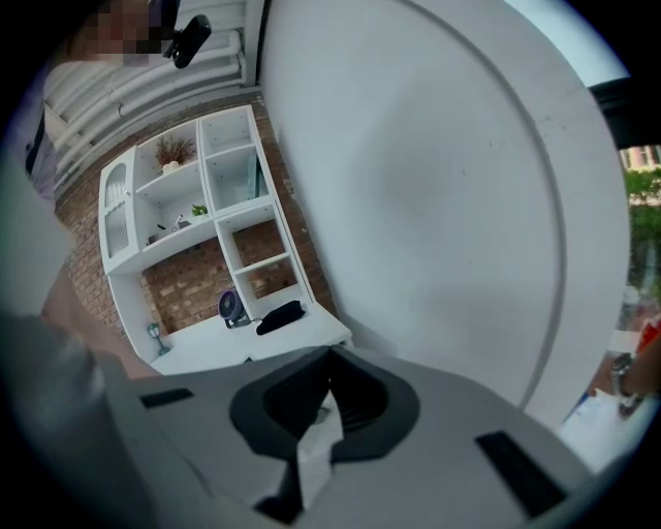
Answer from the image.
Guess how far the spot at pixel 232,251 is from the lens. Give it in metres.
0.681 metres
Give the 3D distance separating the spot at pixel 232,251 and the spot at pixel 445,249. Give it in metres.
0.814 metres
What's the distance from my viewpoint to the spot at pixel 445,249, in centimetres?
25.6 centimetres
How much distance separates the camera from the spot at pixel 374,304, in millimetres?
564 millimetres
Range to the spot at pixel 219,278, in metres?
0.818 metres
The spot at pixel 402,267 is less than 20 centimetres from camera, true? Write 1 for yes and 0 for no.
0
